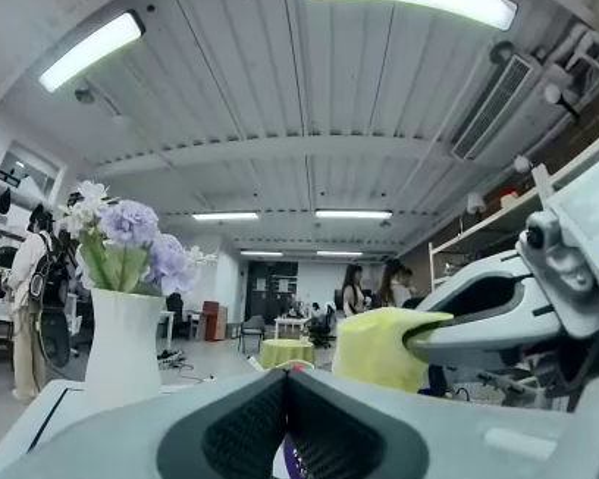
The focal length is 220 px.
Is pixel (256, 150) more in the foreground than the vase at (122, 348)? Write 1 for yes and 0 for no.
0
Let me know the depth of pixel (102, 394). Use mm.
130 mm
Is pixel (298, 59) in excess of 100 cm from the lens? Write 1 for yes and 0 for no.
1
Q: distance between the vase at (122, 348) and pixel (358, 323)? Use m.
0.210 m
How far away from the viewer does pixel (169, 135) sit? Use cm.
237.0 cm
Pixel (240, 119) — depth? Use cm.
222.7 cm
